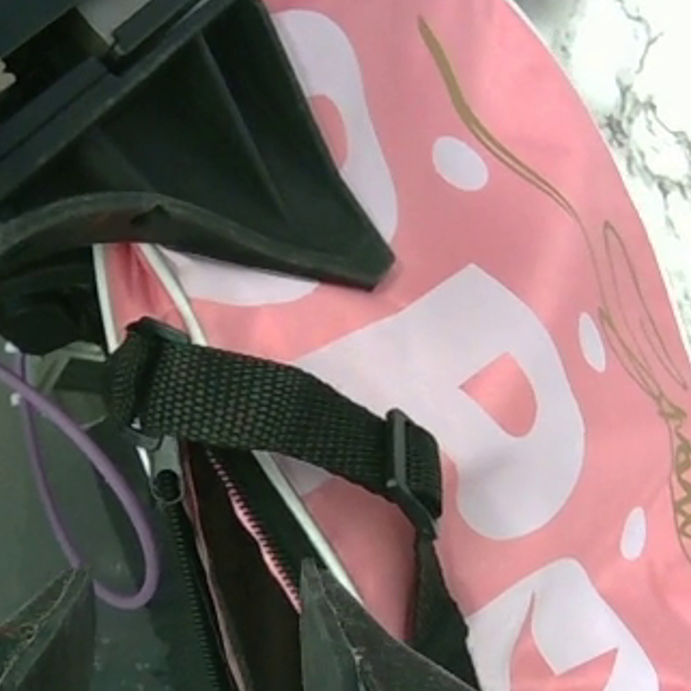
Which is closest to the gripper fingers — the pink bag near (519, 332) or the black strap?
the black strap
